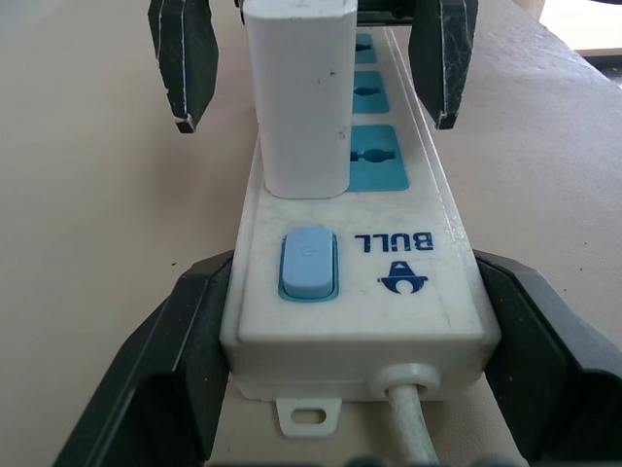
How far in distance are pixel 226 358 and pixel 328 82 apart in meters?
0.065

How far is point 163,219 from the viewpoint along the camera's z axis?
15.1 cm

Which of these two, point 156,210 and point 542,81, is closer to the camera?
point 156,210

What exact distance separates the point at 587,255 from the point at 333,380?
0.109 m

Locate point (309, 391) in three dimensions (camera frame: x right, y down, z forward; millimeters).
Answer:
(0, 38, 93)

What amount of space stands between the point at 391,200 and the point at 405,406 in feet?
0.172

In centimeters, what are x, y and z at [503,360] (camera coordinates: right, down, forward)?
(3.9, 2.6, 7.7)

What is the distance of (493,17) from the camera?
29.8 cm

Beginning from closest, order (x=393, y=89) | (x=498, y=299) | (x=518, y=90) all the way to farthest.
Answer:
(x=498, y=299) < (x=393, y=89) < (x=518, y=90)

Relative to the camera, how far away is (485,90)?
0.224 meters

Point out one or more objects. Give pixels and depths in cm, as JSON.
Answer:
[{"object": "power strip", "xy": [389, 282], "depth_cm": 8.8}]

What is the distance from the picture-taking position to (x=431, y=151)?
123 mm

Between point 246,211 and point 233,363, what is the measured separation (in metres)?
0.042

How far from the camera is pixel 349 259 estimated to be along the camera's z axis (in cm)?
9.3

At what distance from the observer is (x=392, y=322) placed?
3.15 inches

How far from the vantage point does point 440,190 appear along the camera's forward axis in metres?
0.110

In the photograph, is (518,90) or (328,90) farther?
(518,90)

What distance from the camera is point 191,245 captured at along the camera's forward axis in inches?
5.60
